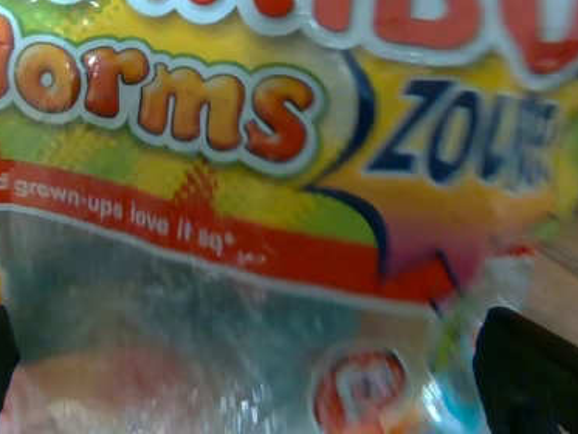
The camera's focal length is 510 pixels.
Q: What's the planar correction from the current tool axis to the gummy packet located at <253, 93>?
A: Translate 0.3 centimeters right and 4.6 centimeters up.
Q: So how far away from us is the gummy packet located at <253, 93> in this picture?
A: Looks like 7.8 centimeters.
